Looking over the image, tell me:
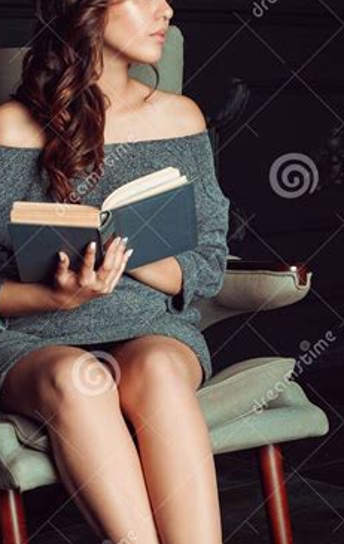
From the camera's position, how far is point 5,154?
2267 millimetres

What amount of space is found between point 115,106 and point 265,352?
1725mm

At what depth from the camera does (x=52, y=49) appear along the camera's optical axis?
2307 mm

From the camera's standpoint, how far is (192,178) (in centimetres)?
237

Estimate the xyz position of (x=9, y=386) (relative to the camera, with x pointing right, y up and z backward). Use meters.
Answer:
(-0.24, -0.17, -2.11)

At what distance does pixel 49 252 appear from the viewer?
79.4 inches

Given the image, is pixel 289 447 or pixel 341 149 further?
pixel 341 149

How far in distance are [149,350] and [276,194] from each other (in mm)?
2012

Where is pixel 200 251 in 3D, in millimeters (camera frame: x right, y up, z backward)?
(47, 34, -2326)

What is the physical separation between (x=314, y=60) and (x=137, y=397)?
88.9 inches

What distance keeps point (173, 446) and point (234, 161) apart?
2042mm

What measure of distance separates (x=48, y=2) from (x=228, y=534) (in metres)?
1.16

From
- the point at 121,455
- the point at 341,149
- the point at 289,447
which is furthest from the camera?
the point at 341,149

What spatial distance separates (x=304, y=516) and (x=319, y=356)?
1227mm

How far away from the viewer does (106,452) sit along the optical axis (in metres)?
1.94

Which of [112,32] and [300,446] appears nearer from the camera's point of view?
[112,32]

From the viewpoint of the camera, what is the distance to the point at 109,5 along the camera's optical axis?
224cm

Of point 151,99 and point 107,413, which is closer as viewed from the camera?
point 107,413

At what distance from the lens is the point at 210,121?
12.6ft

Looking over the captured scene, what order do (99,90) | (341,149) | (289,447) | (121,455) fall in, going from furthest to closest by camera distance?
1. (341,149)
2. (289,447)
3. (99,90)
4. (121,455)

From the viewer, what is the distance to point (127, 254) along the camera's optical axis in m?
2.03

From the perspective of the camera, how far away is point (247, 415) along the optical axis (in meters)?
2.23

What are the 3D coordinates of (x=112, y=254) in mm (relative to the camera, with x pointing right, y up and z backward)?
(-84, 25, -2000)
